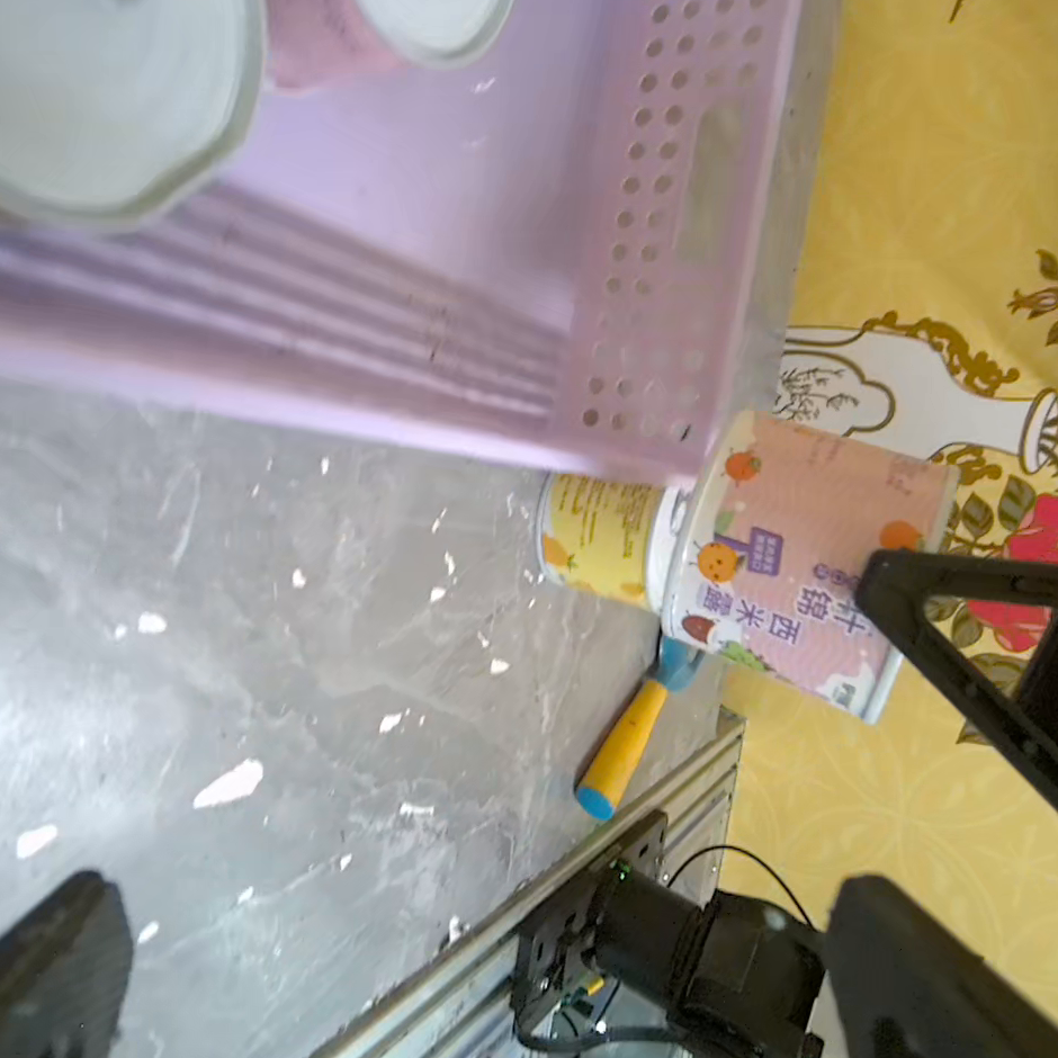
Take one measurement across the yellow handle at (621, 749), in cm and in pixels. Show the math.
Real size ≈ 10.2 cm
Opposite edges: (588, 812), (658, 682)
Size in the image = √((658 − 588)² + (812 − 682)²) = 148 px
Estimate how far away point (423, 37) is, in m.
0.19
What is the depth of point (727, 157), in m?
0.34
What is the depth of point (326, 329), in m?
0.26
